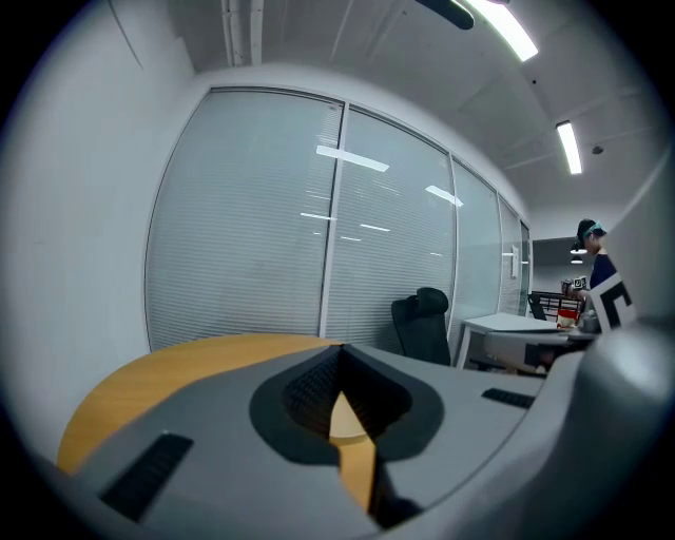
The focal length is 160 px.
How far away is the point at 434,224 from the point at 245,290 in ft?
4.19

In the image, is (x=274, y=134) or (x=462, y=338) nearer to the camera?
(x=274, y=134)

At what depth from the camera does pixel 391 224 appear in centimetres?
93.1

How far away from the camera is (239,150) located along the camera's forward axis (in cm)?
64.8

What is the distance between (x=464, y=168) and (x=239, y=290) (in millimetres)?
2136

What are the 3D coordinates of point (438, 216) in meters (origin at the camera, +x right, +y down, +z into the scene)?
(0.743, -0.415, 1.056)

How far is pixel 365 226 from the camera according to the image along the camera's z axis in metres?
0.88

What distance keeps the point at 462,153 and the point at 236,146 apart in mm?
1993

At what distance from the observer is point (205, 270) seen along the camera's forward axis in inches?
25.16

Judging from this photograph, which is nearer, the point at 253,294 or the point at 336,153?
the point at 253,294

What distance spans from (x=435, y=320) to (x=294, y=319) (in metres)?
0.85

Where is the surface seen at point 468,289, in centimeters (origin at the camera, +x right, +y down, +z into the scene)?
(117.2, 16.4, 121.1)

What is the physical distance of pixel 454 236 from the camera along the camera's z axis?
1.12 metres

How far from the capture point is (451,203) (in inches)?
43.60

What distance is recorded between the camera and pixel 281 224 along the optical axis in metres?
0.74

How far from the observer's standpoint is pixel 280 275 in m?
0.75

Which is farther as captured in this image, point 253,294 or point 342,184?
point 342,184
